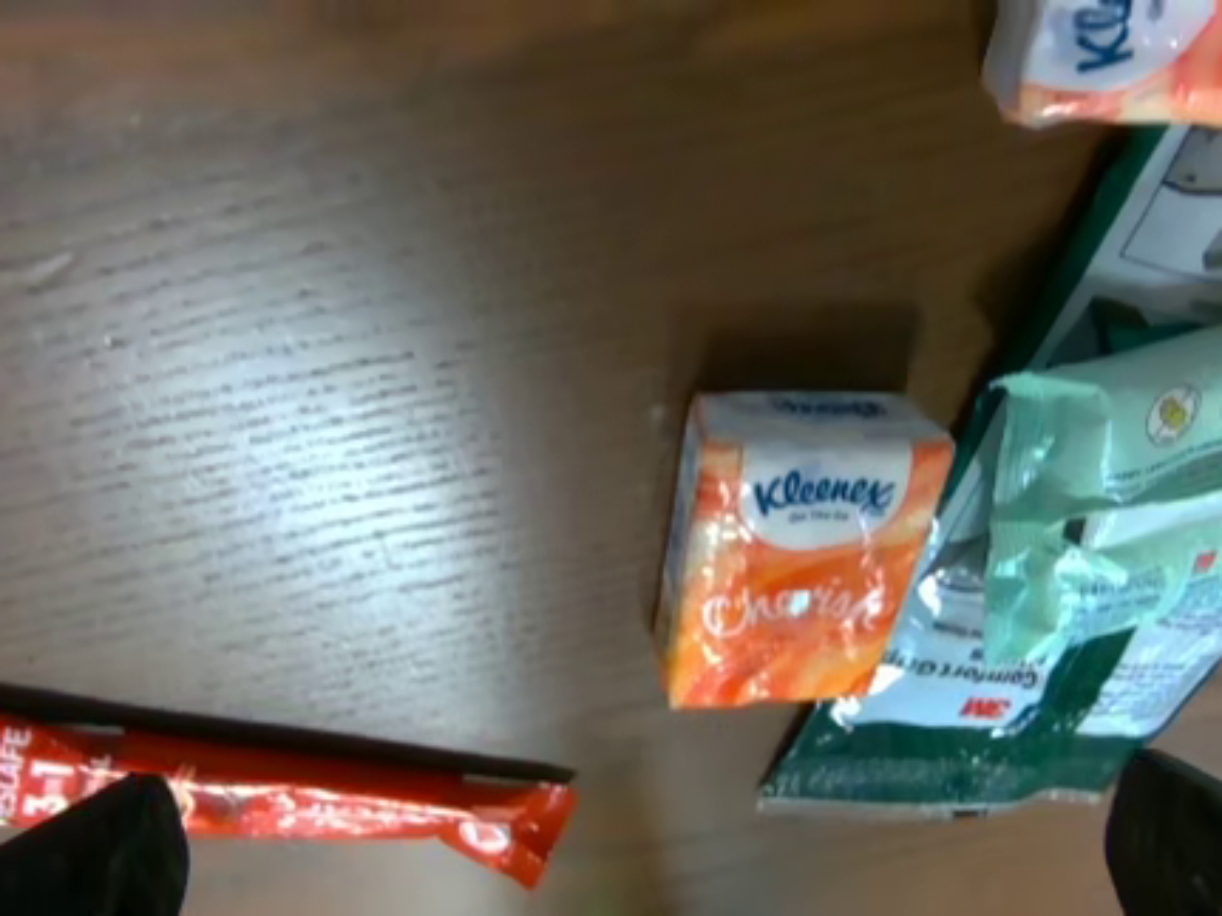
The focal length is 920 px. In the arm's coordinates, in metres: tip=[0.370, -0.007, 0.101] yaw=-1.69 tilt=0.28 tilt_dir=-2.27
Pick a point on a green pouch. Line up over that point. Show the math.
Green pouch: at (1146, 483)
Where the gripper would land: (497, 380)
Error right in the picture ~ 0.131 m
Error up in the picture ~ -0.020 m
Picture right, in the arm's axes = (cos(yaw), sin(yaw)) = (cos(-1.69), sin(-1.69)) = (-0.119, -0.993)
Picture up, in the arm's axes = (-sin(yaw), cos(yaw)) = (0.993, -0.119)
Move = error right * picture right + error up * picture up = 0.131 * (-0.119, -0.993) + (-0.020) * (0.993, -0.119) = (-0.035, -0.128) m
New position = tip + move = (0.370, -0.007) + (-0.035, -0.128) = (0.335, -0.135) m
Length of the move = sqrt((-0.035)**2 + (-0.128)**2) = 0.133 m
Already lined up (within 0.02 m)? 0.133 >= 0.02, so no
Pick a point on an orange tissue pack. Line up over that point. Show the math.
Orange tissue pack: at (806, 545)
Where the gripper would land: (497, 380)
Error right in the picture ~ 0.059 m
Error up in the picture ~ -0.031 m
Picture right, in the arm's axes = (cos(yaw), sin(yaw)) = (cos(-1.69), sin(-1.69)) = (-0.119, -0.993)
Picture up, in the arm's axes = (-sin(yaw), cos(yaw)) = (0.993, -0.119)
Move = error right * picture right + error up * picture up = 0.059 * (-0.119, -0.993) + (-0.031) * (0.993, -0.119) = (-0.038, -0.055) m
New position = tip + move = (0.370, -0.007) + (-0.038, -0.055) = (0.332, -0.062) m
Length of the move = sqrt((-0.038)**2 + (-0.055)**2) = 0.067 m
Already lined up (within 0.02 m)? 0.067 >= 0.02, so no
